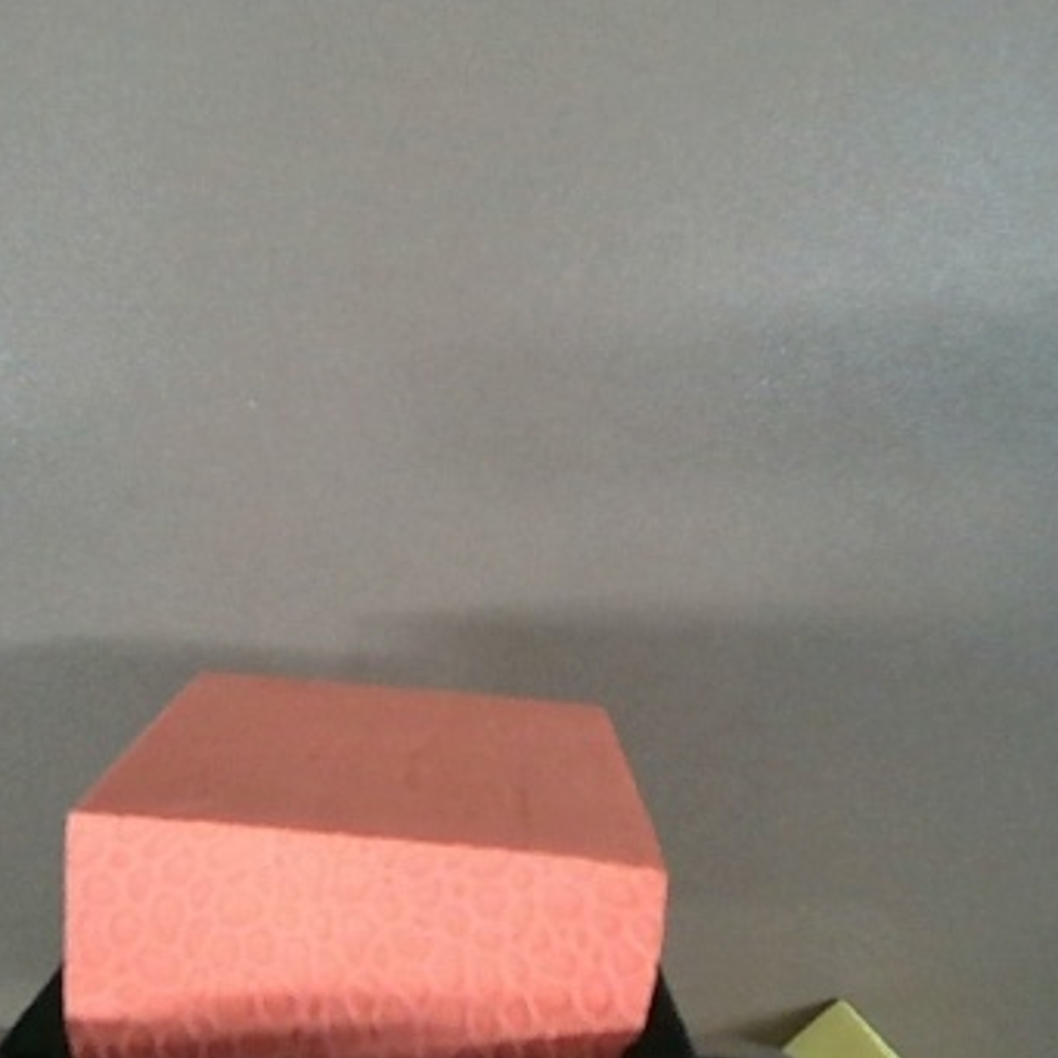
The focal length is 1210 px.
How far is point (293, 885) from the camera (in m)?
0.118
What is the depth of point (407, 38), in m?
0.225
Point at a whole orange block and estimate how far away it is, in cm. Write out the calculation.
Pixel: (367, 907)
Opposite edges: (66, 978), (653, 978)
Apparent size = 653 − 66 = 587 px
Real size ≈ 5.9 cm
Distance = focal length × real size ÷ apparent size = 1210 × 5.9 ÷ 587 = 12.2 cm
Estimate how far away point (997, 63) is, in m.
0.231
